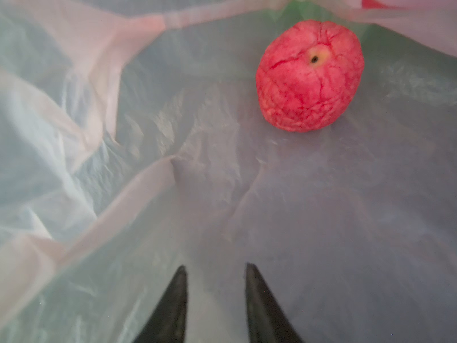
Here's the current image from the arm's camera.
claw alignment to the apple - Right: 0.07 metres / up: 0.08 metres.
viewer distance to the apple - 0.13 metres.
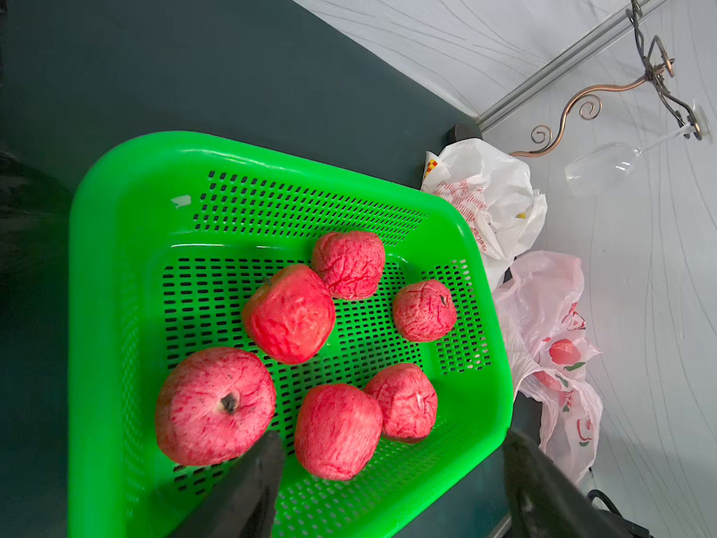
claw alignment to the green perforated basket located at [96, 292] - Left: 0.14 metres / up: 0.01 metres.
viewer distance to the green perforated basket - 0.15 metres.
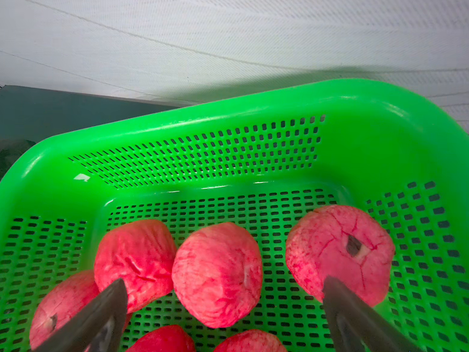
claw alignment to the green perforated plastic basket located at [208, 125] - Left: 0.01 metres / up: 0.05 metres.
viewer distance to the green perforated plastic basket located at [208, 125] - 0.16 metres.
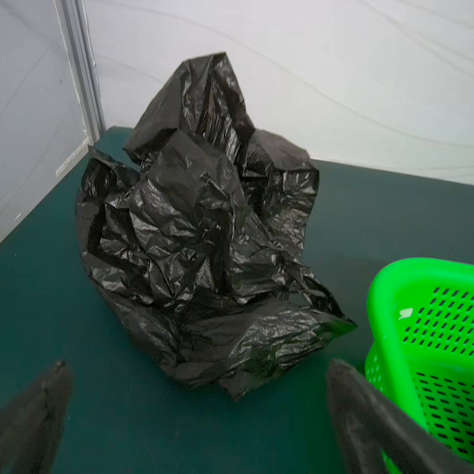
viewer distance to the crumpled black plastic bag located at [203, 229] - 0.25 metres.
